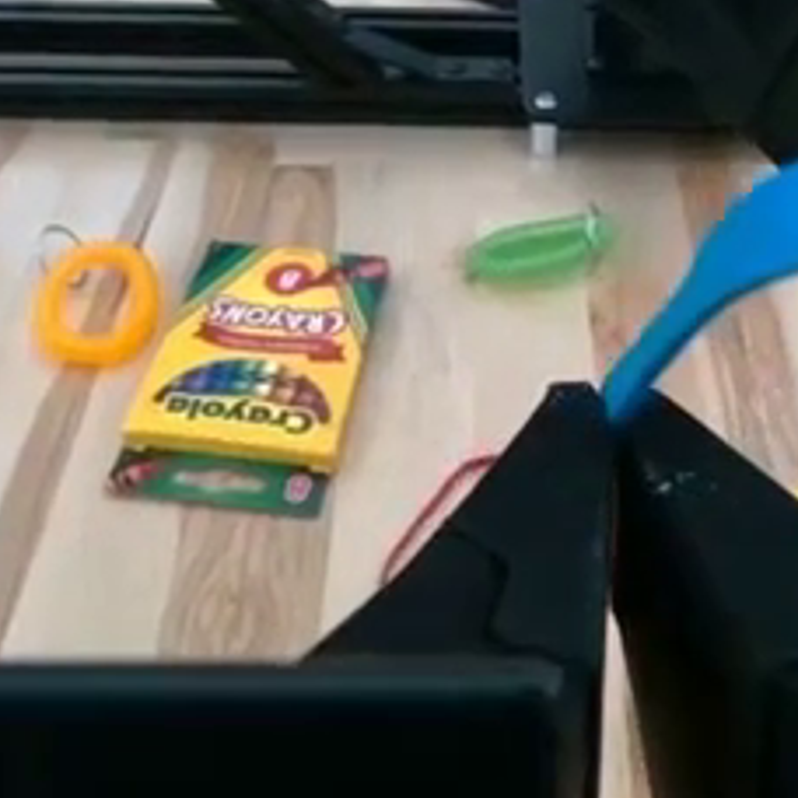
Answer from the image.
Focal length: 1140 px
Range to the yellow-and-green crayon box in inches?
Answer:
15.8
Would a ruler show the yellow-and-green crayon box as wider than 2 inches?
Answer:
Yes
